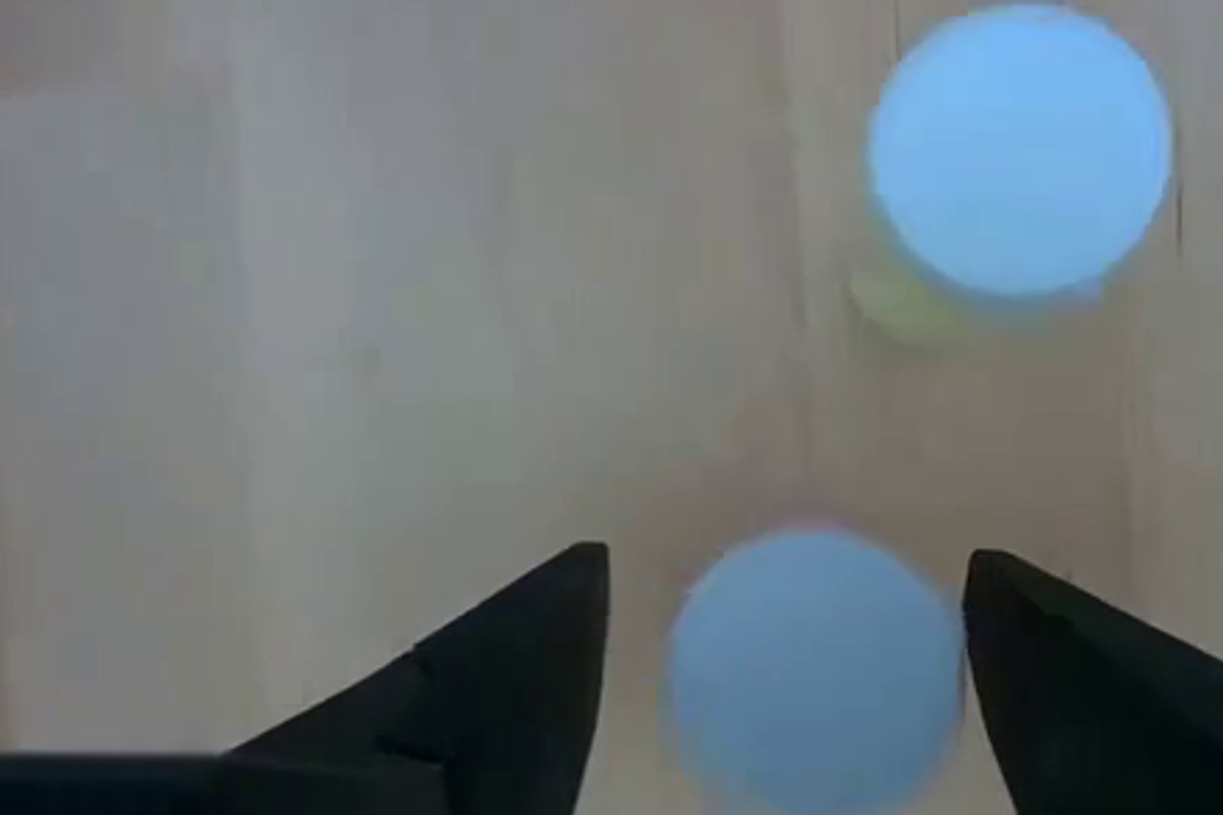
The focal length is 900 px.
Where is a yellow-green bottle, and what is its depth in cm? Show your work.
Position in the image: (1019, 164)
Edges: (999, 315), (1039, 7)
Size in the image = √((1039 − 999)² + (315 − 7)²) = 311 px
Actual size ≈ 2.7 cm
Distance = focal length × actual size ÷ size in the image = 900 × 2.7 ÷ 311 = 7.8 cm
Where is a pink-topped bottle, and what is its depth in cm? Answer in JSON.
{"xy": [816, 677], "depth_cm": 8.1}
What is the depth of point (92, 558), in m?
0.152
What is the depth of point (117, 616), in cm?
15.2
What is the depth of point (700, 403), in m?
0.143
